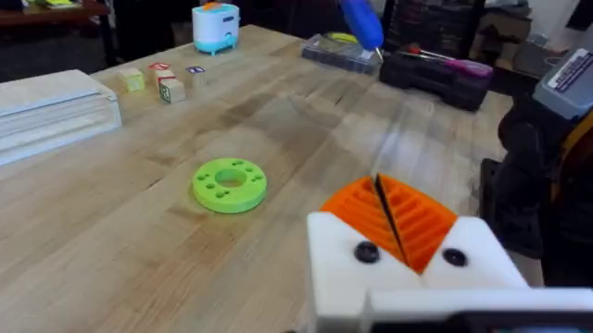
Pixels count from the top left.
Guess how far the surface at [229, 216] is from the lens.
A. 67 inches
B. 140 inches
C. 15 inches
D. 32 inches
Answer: C. 15 inches
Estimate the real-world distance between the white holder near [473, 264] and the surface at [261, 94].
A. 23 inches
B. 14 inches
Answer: A. 23 inches
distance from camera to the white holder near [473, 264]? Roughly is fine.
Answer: 4 inches
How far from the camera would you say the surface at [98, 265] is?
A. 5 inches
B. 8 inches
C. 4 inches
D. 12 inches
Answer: D. 12 inches
